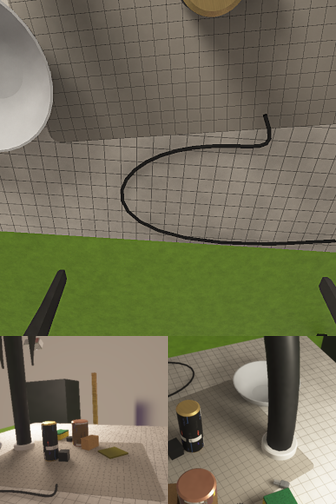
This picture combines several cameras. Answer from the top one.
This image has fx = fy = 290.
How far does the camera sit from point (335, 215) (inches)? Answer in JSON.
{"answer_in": 19.0}
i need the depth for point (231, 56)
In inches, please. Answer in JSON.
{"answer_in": 14.1}
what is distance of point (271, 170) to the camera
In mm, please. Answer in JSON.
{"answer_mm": 441}
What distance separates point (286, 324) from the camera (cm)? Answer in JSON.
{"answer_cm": 214.0}
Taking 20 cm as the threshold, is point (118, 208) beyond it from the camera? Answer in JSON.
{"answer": true}
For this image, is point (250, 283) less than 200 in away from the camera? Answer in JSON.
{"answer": true}
